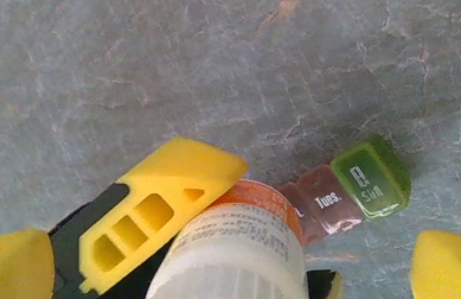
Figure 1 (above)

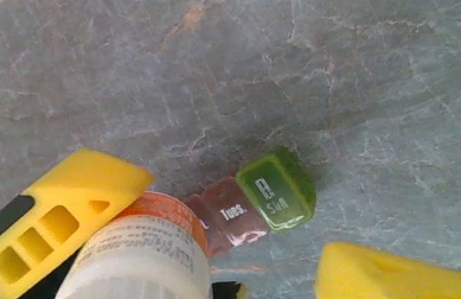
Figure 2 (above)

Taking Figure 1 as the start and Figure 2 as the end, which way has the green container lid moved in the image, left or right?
left
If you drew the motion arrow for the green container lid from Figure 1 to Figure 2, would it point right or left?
left
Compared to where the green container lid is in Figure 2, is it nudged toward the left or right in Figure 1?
right
